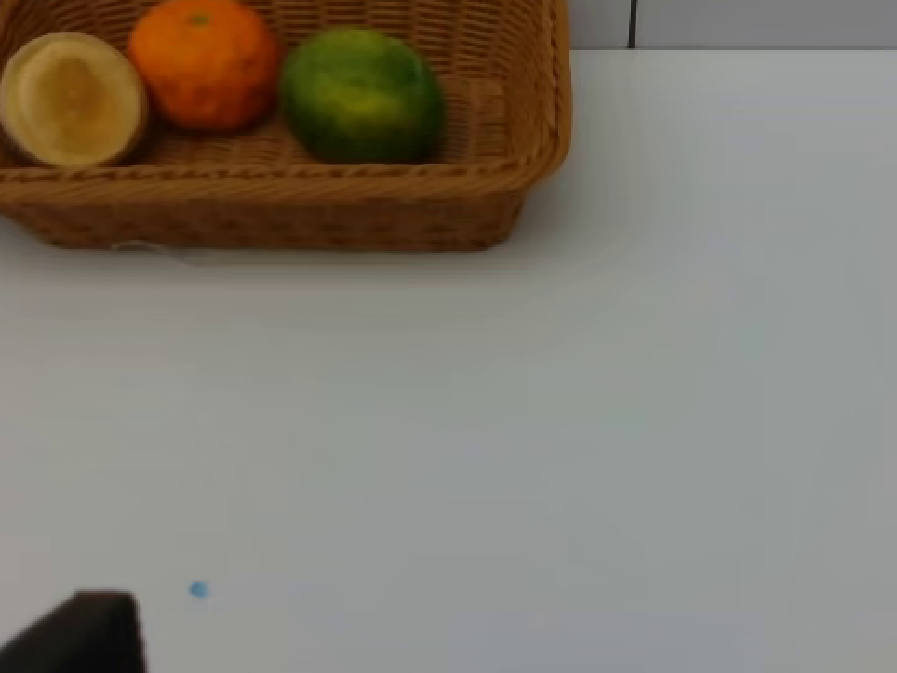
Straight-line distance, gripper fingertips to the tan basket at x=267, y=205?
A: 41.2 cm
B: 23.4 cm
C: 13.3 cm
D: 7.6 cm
A
